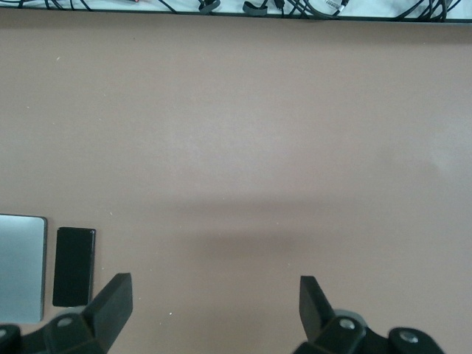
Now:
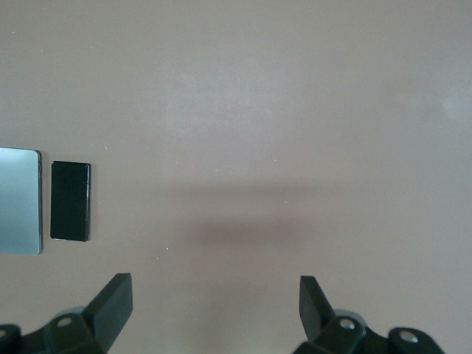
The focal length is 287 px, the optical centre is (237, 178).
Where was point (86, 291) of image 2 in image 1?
out of view
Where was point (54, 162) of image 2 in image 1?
[60, 228]
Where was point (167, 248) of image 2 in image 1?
[171, 313]
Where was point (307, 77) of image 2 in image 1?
[306, 142]
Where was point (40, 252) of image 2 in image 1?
[41, 320]
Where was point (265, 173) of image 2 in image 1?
[268, 236]
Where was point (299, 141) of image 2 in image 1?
[301, 204]
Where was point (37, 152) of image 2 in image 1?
[43, 218]
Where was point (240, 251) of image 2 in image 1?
[245, 315]
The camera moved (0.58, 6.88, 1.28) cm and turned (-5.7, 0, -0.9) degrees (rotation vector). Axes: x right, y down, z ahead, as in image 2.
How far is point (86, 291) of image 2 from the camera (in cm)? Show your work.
Match in image 1: out of view, so can't triangulate
Depth ≈ 59.1 cm
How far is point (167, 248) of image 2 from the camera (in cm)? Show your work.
Match in image 1: (171, 313)
Lens distortion: small
Without the rotation = (171, 313) rotated by (5.7, 0, 0.9) degrees = (172, 279)
Disparity in y = 279 − 248 = 31 px
Pixels from centre = 279 − 178 = 101 px
Depth = (focal length × move down − pixels from centre × move ahead) ÷ disparity = (287 × 6.88 − 101 × 1.28) ÷ 31 = (1974.56 − 129.28) ÷ 31 = 1845.28 ÷ 31 = 59.5 cm
